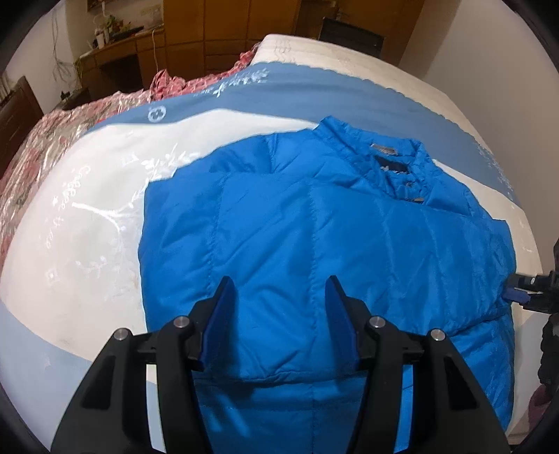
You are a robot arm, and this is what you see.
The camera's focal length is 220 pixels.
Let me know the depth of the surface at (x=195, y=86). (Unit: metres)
It's 0.680 m away.
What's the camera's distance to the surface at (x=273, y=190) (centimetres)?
The depth is 15.2 cm.
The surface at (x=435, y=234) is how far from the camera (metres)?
Estimated at 0.164 m.
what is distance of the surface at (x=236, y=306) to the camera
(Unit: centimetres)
I'd say 11.4 cm.
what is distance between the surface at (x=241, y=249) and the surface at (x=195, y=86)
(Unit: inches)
approx 34.4 in
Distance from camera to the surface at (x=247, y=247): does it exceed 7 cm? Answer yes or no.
Yes.
